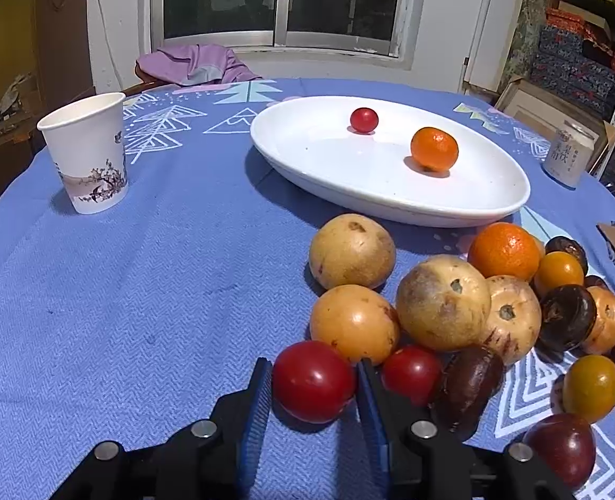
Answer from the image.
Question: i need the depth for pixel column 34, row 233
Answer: About 19.3cm

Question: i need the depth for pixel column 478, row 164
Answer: About 30.6cm

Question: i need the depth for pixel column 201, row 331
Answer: About 14.8cm

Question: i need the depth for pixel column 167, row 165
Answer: About 27.8cm

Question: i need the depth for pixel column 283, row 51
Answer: About 119.6cm

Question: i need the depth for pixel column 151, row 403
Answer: About 11.6cm

